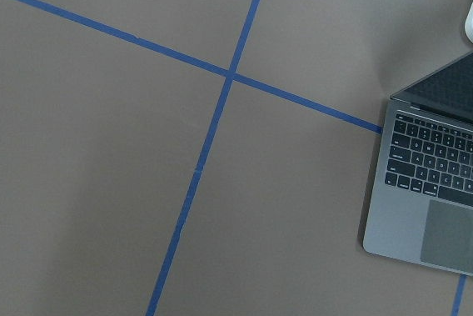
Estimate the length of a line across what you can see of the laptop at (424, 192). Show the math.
Actual size ~ 25.6 cm
Opposite edges: (424, 77), (424, 265)
Apparent size = 265 - 77 = 188 px
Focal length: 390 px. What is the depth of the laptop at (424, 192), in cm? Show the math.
Distance from the camera = focal length * actual size / apparent size = 390 * 25.6 / 188 = 53.1 cm
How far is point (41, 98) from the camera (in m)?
0.48
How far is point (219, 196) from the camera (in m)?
0.50
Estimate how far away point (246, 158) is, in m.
0.51
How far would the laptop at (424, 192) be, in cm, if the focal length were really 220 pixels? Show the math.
Distance from the camera = focal length * actual size / apparent size = 220 * 25.6 / 188 = 30.0 cm
